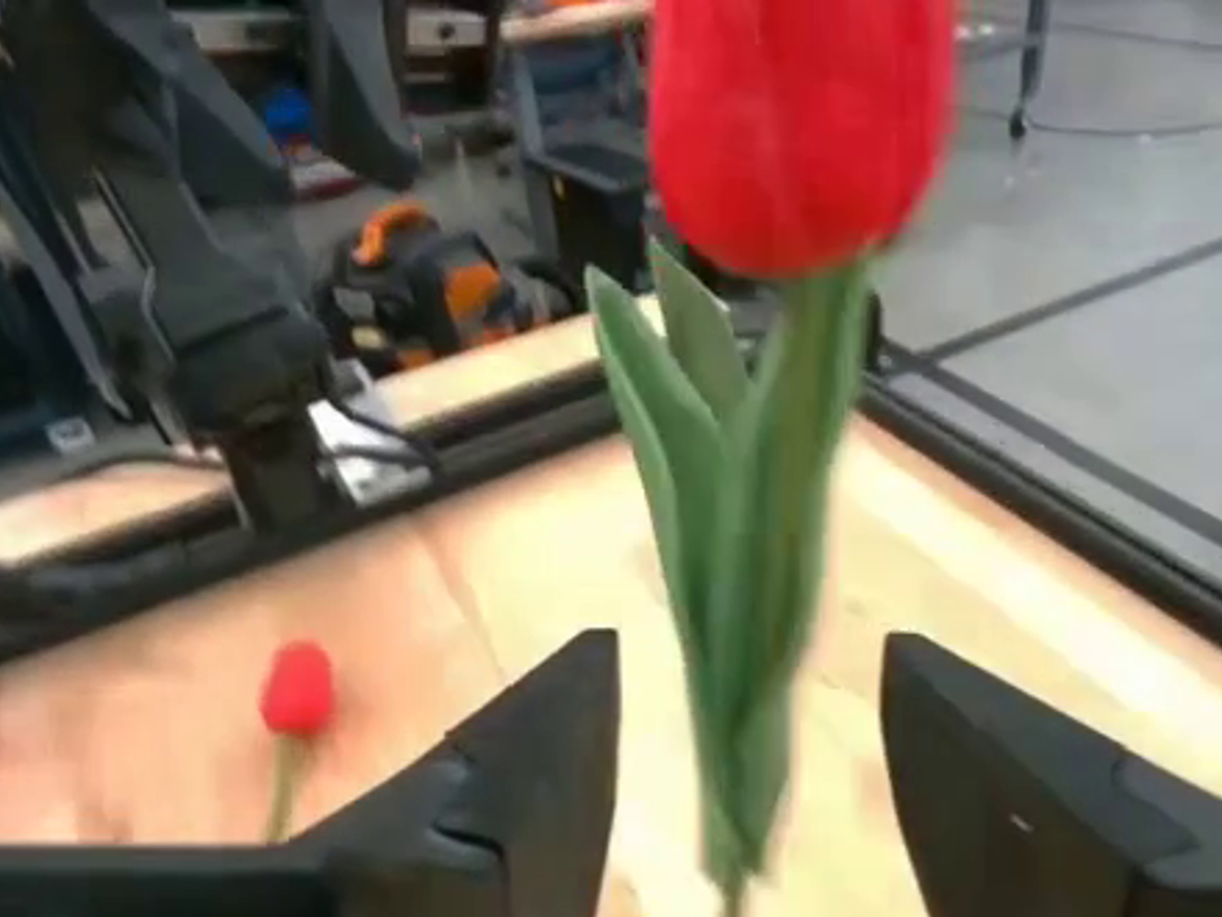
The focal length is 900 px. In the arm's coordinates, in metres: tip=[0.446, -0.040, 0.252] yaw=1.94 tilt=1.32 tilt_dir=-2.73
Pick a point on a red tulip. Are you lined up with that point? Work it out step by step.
Red tulip: pixel (798, 84)
Going straight down, the gripper lands at: (769, 750)
Gap right in the image: about 0.009 m
Gap up in the image: about 0.007 m
Image right, in the arm's axes = (cos(yaw), sin(yaw)) = (cos(1.94), sin(1.94)) = (-0.361, 0.933)
Image up, in the arm's axes = (-sin(yaw), cos(yaw)) = (-0.933, -0.361)
Move = gap right * image right + gap up * image up = 0.009 * (-0.361, 0.933) + 0.007 * (-0.933, -0.361) = (-0.010, 0.006) m
New position = tip + move = (0.446, -0.040) + (-0.010, 0.006) = (0.436, -0.034) m
Distance to move = sqrt((-0.010)^2 + 0.006^2) = 0.012 m
Lined up (within 0.02 m)? 0.012 < 0.02, so yes
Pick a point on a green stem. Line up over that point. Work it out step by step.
Green stem: pixel (287, 765)
Going straight down, the gripper lands at: (769, 750)
Gap right in the image: about -0.228 m
Gap up in the image: about 0.195 m
Image right, in the arm's axes = (cos(yaw), sin(yaw)) = (cos(1.94), sin(1.94)) = (-0.361, 0.933)
Image up, in the arm's axes = (-sin(yaw), cos(yaw)) = (-0.933, -0.361)
Move = gap right * image right + gap up * image up = -0.228 * (-0.361, 0.933) + 0.195 * (-0.933, -0.361) = (-0.100, -0.283) m
New position = tip + move = (0.446, -0.040) + (-0.100, -0.283) = (0.346, -0.323) m
Distance to move = sqrt((-0.100)^2 + (-0.283)^2) = 0.300 m
Lined up already (within 0.02 m)? 0.300 >= 0.02, so no
